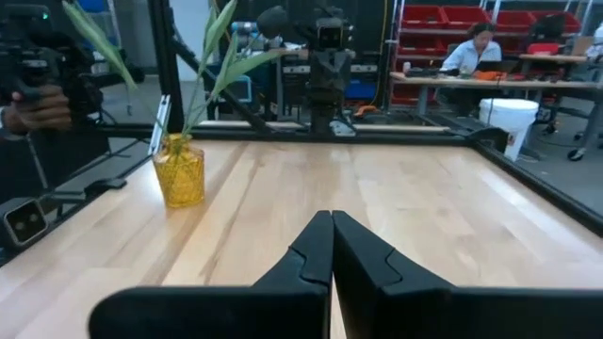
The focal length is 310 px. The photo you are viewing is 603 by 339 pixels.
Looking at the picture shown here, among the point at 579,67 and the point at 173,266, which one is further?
the point at 579,67

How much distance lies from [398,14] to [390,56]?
1.742 feet

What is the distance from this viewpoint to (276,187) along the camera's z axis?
520 millimetres

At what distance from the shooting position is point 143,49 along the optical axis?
4559 mm

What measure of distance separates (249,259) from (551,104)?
4.267 metres

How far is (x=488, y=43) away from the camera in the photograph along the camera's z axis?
304.9cm

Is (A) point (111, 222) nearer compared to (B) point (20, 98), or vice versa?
(A) point (111, 222)

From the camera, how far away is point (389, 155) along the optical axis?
668mm

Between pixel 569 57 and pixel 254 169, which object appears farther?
pixel 569 57

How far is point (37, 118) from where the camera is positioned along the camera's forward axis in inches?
19.62

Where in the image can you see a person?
(471, 49)

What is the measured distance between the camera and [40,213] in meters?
0.377

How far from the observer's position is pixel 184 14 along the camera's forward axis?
15.944ft

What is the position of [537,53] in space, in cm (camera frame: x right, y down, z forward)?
(276.4, -139.0, 355.1)

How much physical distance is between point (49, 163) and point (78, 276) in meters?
2.660

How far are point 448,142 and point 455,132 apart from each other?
0.186 ft

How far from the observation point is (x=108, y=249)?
1.191 ft

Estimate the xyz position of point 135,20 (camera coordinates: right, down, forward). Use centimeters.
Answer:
(-245.8, -220.4, 440.2)
